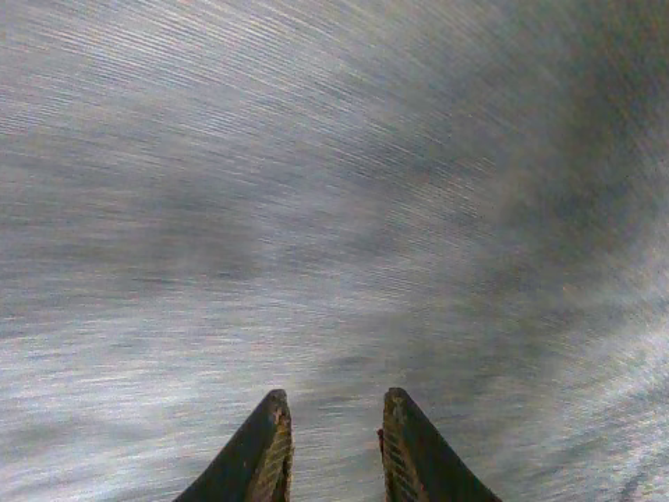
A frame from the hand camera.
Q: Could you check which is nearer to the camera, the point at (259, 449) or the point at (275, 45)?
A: The point at (259, 449)
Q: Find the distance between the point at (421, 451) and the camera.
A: About 6.7 centimetres
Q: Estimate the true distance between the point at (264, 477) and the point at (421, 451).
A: About 2.4 centimetres
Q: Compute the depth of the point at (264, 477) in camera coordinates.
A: About 6.8 centimetres
